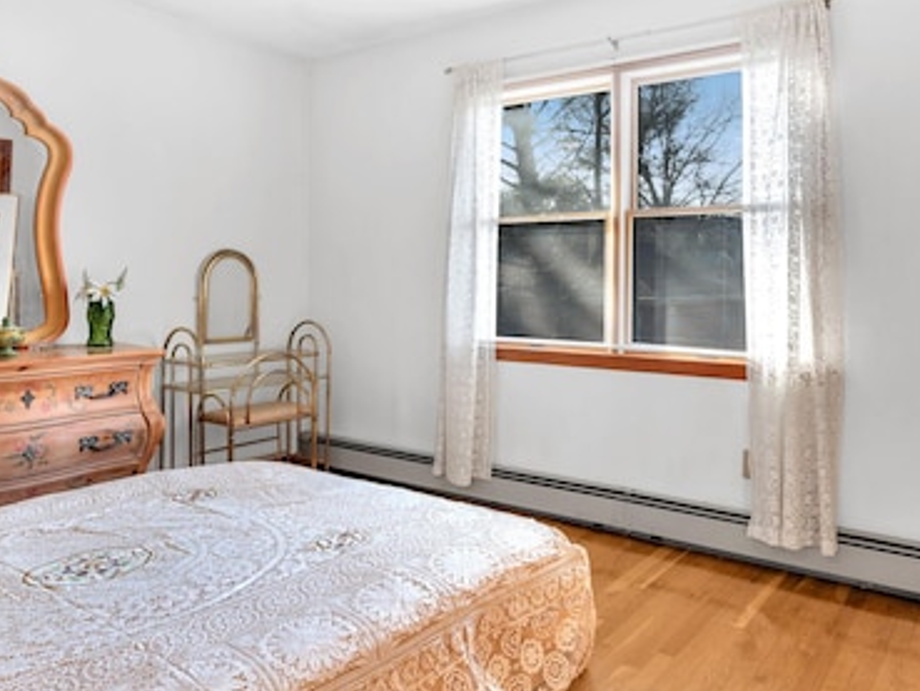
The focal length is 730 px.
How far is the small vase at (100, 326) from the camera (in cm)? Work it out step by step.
Opposite edges: (100, 296), (100, 349)
Physical size ≈ 24.8 cm
Size in pixels = 349 - 296 = 53 px
Depth = focal length · physical size / size in pixels = 730 · 24.8 / 53 = 341.6 cm
